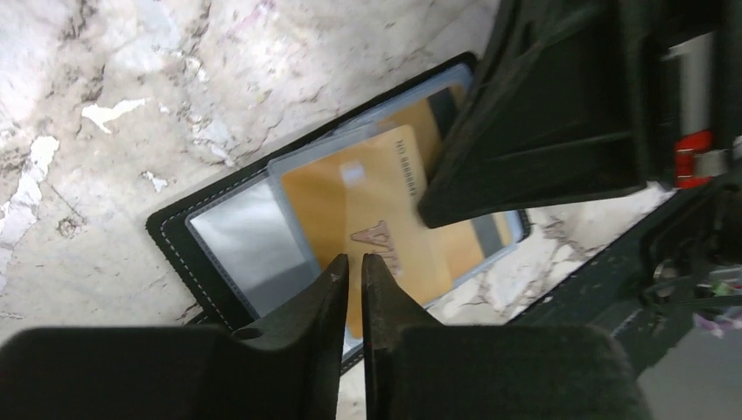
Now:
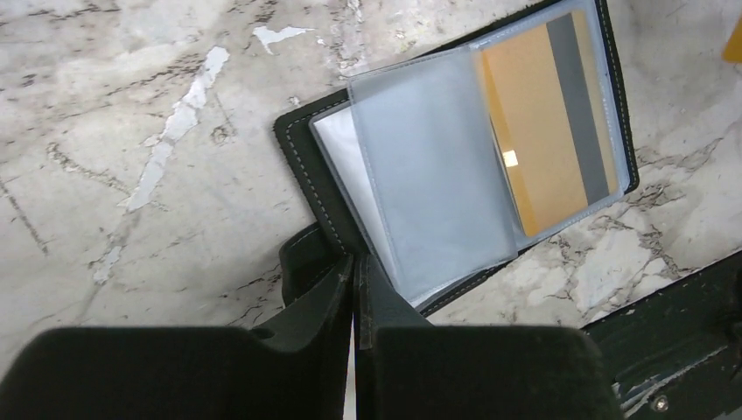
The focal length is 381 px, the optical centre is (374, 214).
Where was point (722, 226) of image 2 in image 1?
[618, 202]
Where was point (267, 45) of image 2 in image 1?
[102, 125]
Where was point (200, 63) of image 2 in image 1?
[25, 157]
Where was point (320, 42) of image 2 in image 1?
[164, 110]
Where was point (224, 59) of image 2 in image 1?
[53, 147]
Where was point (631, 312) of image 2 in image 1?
[548, 300]
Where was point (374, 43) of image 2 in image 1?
[225, 100]
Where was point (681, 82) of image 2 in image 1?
hidden
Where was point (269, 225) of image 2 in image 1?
[147, 305]
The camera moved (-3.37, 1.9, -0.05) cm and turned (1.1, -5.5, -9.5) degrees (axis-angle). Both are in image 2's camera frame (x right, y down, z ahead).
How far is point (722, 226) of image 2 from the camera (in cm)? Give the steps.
In image 1: (618, 202)
Lens distortion: small
Corrected for the turn = (618, 202) rotated by (-1.1, 5.5, 9.5) degrees = (671, 255)
Shift in x = 671 - 722 = -51 px
Pixels from centre = 671 - 374 = 297 px
Depth = (focal length × move right - pixels from centre × move ahead) / shift = (381 × (-3.37) - 297 × (-0.05)) / (-51) = (-1283.97 - (-14.85)) / (-51) = -1269.12 / (-51) = 24.9 cm
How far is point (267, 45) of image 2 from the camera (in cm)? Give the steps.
In image 1: (102, 125)
Lens distortion: small
Corrected for the turn = (102, 125) rotated by (-1.1, 5.5, 9.5) degrees = (171, 100)
Shift in x = 171 - 267 = -96 px
Pixels from centre = 171 - 374 = -203 px
Depth = (focal length × move right - pixels from centre × move ahead) / shift = (381 × (-3.37) - (-203) × (-0.05)) / (-96) = (-1283.97 - 10.15) / (-96) = -1294.12 / (-96) = 13.5 cm
